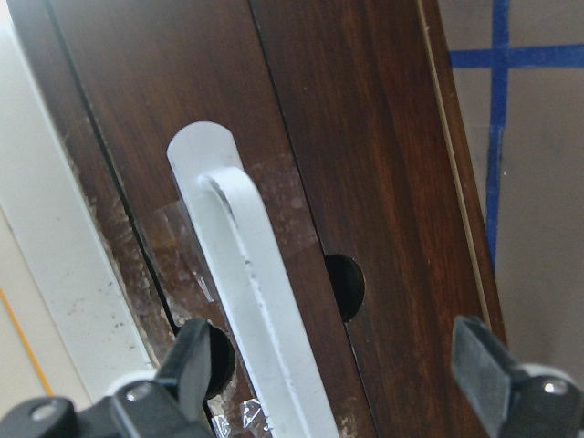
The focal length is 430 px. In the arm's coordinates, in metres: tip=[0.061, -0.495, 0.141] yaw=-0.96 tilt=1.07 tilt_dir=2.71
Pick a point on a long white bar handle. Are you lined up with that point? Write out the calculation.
Long white bar handle: pixel (225, 209)
Spot straight below the gripper: (563, 198)
Offset right in the image ≈ -0.045 m
Offset up in the image ≈ 0.032 m (measured in the arm's xy plane; from this camera angle, the point appears below the landing spot)
Image right, in the arm's axes = (cos(yaw), sin(yaw)) = (cos(-0.96), sin(-0.96)) = (0.574, -0.819)
Image up, in the arm's axes = (-sin(yaw), cos(yaw)) = (0.819, 0.574)
Move = offset right × image right + offset up × image up = -0.045 × (0.574, -0.819) + 0.032 × (0.819, 0.574) = (0.000, 0.055) m
Goal = tip + move = (0.061, -0.495) + (0.000, 0.055) = (0.061, -0.440) m
Length of the move = √(0.000² + 0.055²) = 0.055 m
Lined up (within 0.02 m)? 0.055 ≥ 0.02, so no
